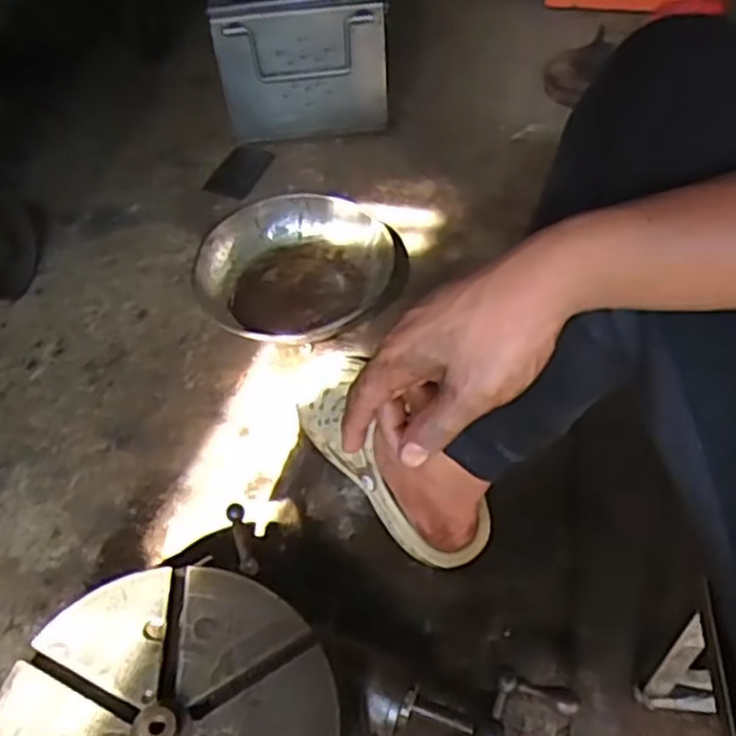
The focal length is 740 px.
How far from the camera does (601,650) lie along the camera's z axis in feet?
2.193

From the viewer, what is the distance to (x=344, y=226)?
1.062 m

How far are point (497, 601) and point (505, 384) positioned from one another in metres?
0.429

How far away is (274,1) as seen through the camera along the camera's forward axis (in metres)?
1.155

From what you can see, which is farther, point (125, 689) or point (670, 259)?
point (125, 689)

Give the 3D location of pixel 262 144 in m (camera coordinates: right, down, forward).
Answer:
(-0.188, -0.396, 1.319)

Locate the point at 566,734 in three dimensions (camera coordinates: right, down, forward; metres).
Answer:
(0.168, 0.310, 0.628)

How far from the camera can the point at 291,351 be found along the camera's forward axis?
0.938 meters

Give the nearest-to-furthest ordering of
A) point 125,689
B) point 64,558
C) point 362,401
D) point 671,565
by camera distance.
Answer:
point 362,401 → point 125,689 → point 671,565 → point 64,558

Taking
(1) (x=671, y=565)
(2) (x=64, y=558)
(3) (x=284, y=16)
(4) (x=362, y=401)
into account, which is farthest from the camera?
(3) (x=284, y=16)

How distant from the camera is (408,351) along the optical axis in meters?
0.364

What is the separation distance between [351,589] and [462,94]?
3.055ft

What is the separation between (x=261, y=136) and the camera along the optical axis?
4.340ft

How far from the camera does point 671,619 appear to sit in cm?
66.0

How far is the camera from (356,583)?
722mm

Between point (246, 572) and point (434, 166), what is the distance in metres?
0.914

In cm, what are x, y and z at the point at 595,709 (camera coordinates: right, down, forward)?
(19.5, 29.2, 63.5)

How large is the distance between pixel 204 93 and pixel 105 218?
0.517 m

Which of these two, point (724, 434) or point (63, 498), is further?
point (63, 498)

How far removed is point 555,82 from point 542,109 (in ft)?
0.341

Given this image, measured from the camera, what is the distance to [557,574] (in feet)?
2.331

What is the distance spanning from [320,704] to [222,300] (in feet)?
1.990

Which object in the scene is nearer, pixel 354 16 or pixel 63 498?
pixel 63 498
